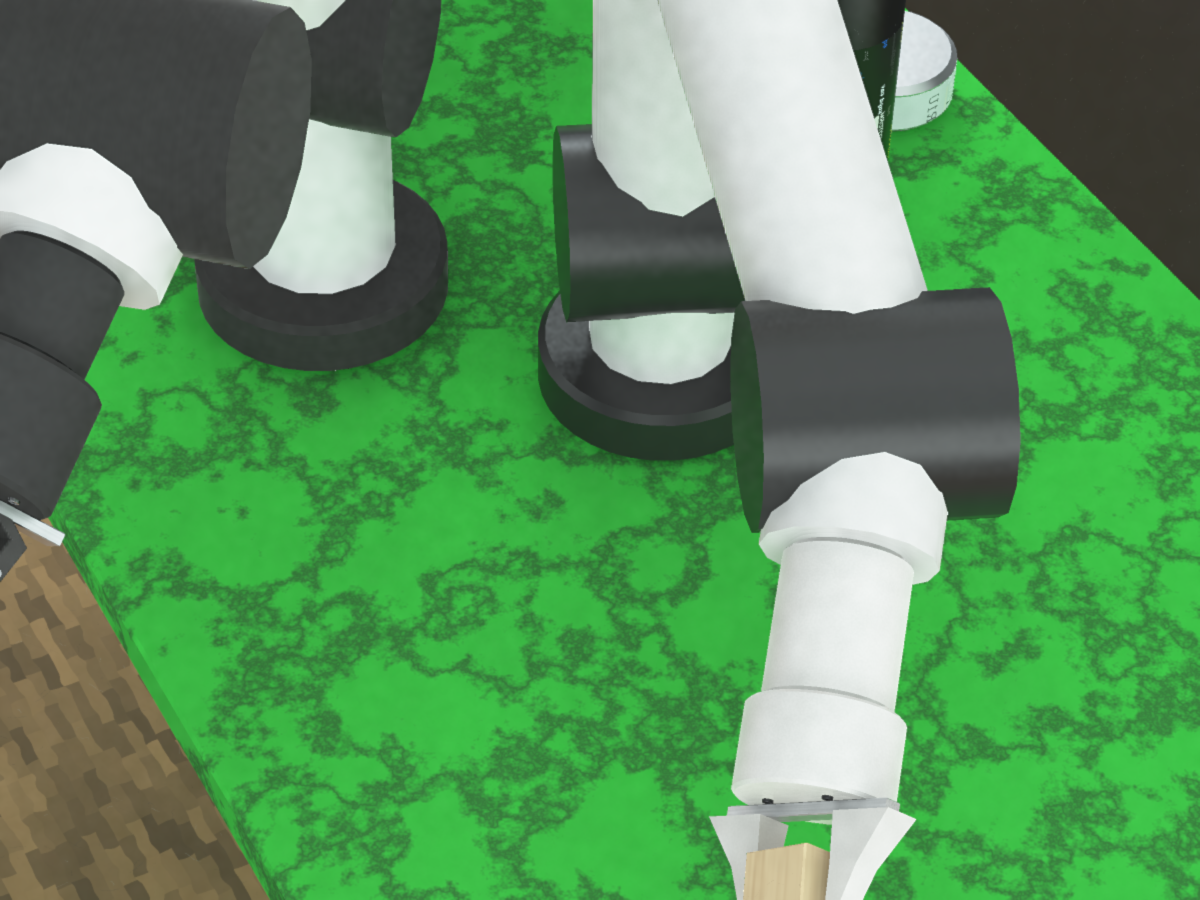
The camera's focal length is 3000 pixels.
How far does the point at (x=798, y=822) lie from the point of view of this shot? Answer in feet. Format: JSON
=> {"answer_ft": 4.8}
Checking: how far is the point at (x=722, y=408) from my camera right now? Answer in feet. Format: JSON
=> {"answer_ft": 5.3}
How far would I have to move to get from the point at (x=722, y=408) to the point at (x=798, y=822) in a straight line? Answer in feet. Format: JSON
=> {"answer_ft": 0.8}
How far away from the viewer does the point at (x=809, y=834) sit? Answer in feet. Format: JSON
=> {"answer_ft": 4.8}
